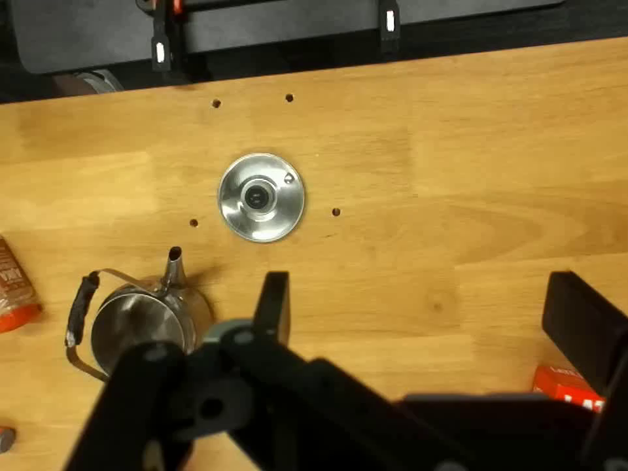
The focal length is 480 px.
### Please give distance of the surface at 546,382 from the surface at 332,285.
It comes to 237 millimetres.

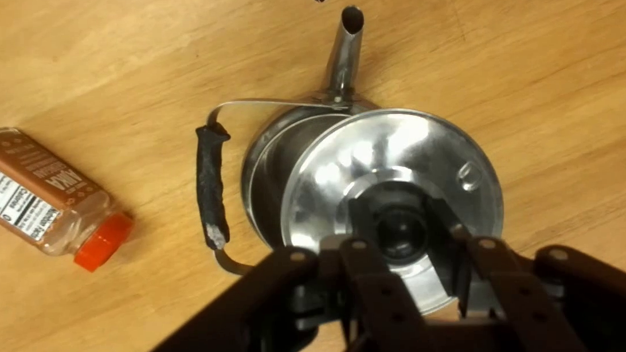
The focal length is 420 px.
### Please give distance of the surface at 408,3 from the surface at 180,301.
It comes to 272 millimetres.

